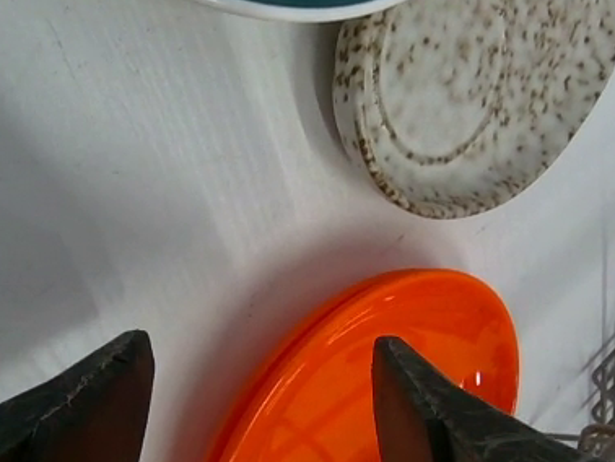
[request] how much farther is the point at [565, 352] compared to the point at [109, 361]
[A] 21.9 cm
[B] 15.5 cm
[reply] A
[request] Please compute the straight-line distance between the point at [565, 352] and the point at [100, 321].
[A] 12.1 cm
[B] 17.8 cm
[C] 26.3 cm
[D] 8.2 cm
[reply] C
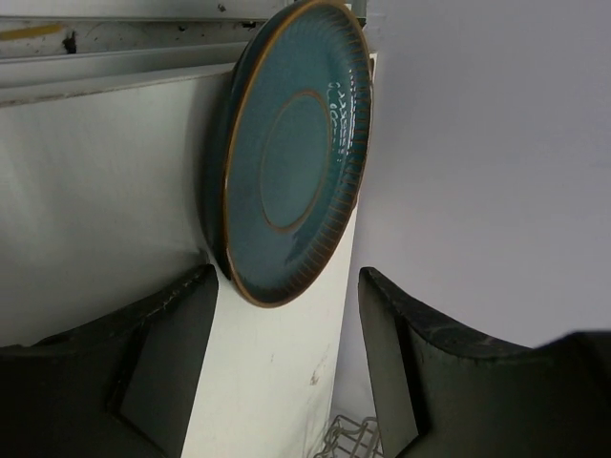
[request] how much farther is the point at [446, 176] compared to the point at [296, 46]
[A] 12.3 cm
[B] 6.1 cm
[C] 3.0 cm
[D] 24.8 cm
[reply] A
[request] Please compute the straight-line distance between the point at [130, 50] and the point at [436, 233].
[A] 75.1 cm
[B] 25.1 cm
[C] 43.4 cm
[reply] B
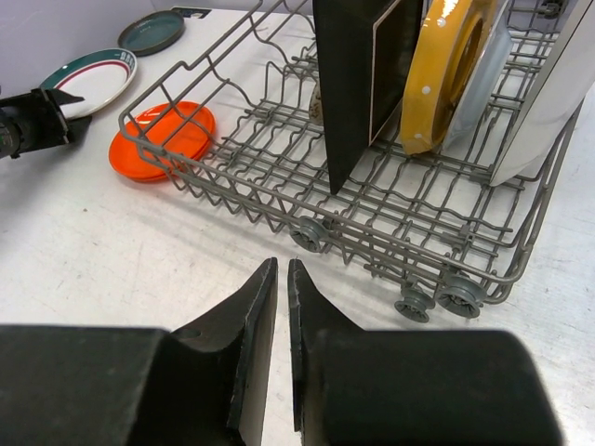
[request] how much farther is the point at [482, 177] compared to the point at [530, 269]
[A] 10.4 cm
[B] 40.7 cm
[C] 5.3 cm
[D] 20.6 cm
[reply] C
[request] Please compute the straight-line distance between the point at [530, 269] and the point at [382, 111].
[A] 20.2 cm
[B] 42.3 cm
[reply] A
